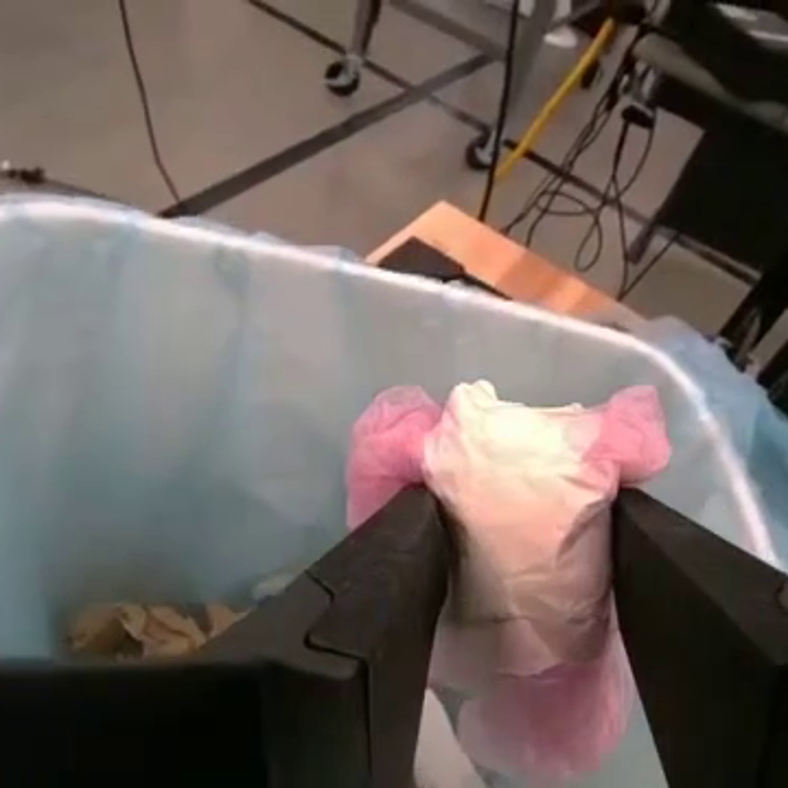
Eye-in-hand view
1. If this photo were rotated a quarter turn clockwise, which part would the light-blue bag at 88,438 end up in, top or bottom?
top
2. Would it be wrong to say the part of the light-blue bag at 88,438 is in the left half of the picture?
no
